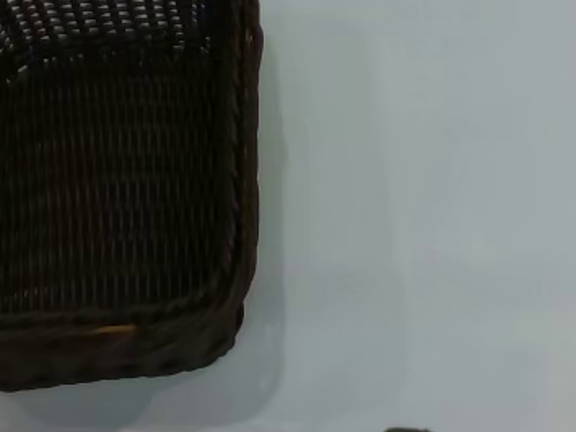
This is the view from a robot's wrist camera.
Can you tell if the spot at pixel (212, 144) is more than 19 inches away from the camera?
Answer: Yes.
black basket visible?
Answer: Yes.
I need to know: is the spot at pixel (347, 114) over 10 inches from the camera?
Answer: Yes.
